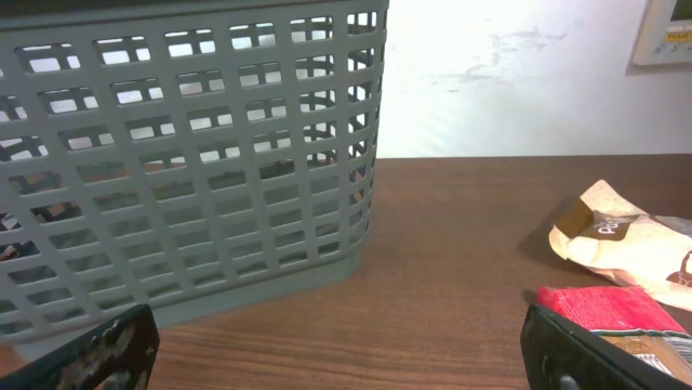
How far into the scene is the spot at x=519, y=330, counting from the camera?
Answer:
about 8.8 cm
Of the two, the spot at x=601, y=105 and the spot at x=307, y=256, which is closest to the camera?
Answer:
the spot at x=307, y=256
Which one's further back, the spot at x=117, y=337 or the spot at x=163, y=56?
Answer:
the spot at x=163, y=56
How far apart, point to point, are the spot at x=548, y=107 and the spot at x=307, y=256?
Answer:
about 46.5 cm
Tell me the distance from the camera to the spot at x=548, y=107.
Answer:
about 55.1 cm
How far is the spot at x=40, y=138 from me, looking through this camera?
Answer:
about 20.2 cm
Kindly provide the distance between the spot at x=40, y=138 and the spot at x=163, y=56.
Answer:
about 8.7 cm
